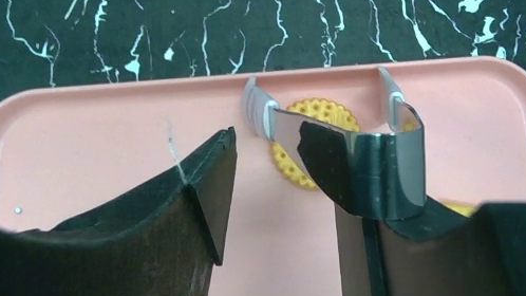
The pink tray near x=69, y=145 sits 15.2 cm from the gripper's fingertips.
